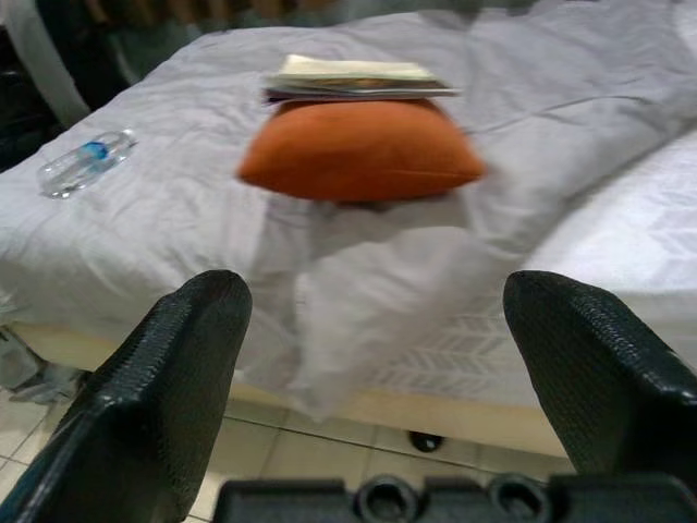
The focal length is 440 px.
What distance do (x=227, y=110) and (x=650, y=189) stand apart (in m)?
0.743

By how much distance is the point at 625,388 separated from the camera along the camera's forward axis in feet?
0.205

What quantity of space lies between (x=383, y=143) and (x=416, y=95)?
78mm

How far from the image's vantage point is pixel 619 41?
2.715ft

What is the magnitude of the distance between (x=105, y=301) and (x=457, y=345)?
49.1 centimetres

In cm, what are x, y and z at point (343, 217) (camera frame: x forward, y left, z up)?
(47.7, 0.5, 4.2)

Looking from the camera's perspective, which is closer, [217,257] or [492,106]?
[217,257]

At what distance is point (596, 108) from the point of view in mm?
558

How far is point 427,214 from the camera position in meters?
0.451

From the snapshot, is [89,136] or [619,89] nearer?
[619,89]

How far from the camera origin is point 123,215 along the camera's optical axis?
2.142ft

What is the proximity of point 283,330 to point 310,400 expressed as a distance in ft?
0.347

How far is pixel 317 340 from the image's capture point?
439mm

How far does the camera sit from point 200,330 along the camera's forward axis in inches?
2.86

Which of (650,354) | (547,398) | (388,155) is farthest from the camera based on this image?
(388,155)

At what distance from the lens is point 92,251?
2.027 feet

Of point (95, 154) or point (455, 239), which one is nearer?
point (455, 239)

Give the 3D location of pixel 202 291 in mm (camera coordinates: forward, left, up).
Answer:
(83, 27, -7)

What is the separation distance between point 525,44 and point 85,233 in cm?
88.7

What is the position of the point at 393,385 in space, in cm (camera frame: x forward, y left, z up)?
(55.9, -5.8, -16.3)

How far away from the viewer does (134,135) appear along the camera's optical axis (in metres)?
0.845

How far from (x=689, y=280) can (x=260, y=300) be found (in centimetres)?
45.4

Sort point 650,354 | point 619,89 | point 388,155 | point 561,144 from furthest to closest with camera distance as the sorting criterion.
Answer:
point 619,89 > point 561,144 > point 388,155 > point 650,354
